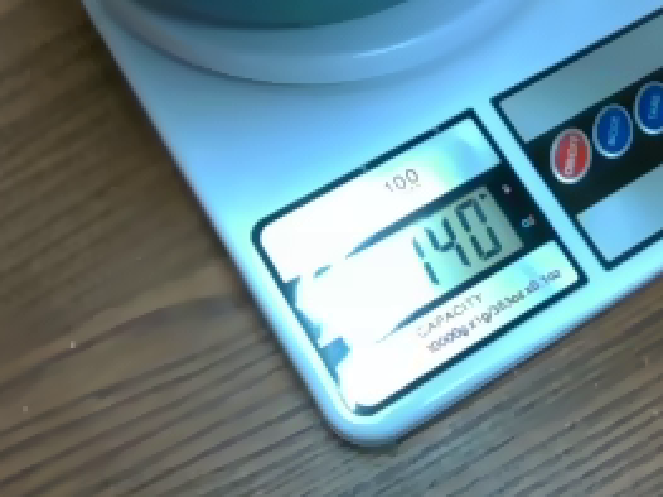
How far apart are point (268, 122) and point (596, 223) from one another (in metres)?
0.09

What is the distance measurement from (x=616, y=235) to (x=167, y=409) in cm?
12.4

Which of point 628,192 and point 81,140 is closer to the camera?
point 628,192

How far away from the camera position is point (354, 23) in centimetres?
20.8

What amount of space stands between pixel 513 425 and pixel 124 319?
0.11m

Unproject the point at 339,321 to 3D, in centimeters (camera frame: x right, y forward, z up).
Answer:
(0.2, 20.1, -1.8)

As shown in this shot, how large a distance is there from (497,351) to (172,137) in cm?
10.1

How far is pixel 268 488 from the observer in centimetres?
20.4

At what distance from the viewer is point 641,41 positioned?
8.76 inches

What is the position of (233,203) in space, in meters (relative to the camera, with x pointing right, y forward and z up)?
(-0.024, 0.213, 0.011)

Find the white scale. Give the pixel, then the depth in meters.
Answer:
(235, 127), 0.221 meters

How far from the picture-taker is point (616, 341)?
21.0 centimetres

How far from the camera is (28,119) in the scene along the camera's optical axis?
0.25m

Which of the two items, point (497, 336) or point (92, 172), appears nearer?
point (497, 336)

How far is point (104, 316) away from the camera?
8.90 inches

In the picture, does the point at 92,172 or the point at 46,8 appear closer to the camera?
the point at 92,172

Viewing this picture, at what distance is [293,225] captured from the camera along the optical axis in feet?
0.69

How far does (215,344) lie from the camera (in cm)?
22.0
